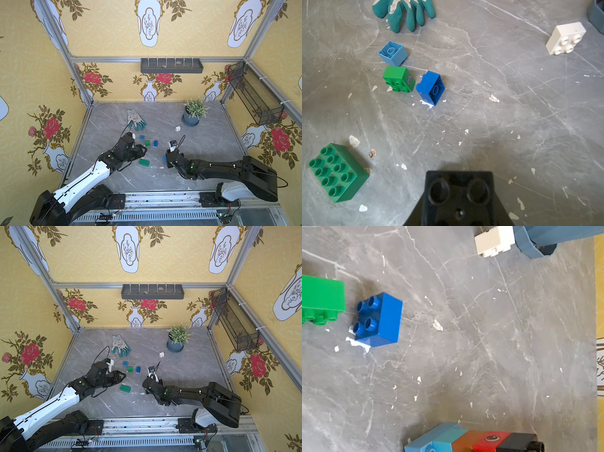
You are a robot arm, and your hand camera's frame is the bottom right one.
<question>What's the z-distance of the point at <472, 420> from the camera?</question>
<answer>Around 334mm</answer>
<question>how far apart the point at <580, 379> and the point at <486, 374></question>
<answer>Around 309mm</answer>
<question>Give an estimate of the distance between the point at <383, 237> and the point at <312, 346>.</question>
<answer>Around 118mm</answer>
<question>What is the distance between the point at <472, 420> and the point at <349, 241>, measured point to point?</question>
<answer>Around 216mm</answer>
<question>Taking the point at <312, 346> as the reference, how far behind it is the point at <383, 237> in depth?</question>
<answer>Around 69mm</answer>
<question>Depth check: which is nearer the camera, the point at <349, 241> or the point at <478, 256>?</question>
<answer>The point at <349, 241></answer>
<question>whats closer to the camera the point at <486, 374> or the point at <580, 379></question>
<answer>The point at <486, 374></answer>
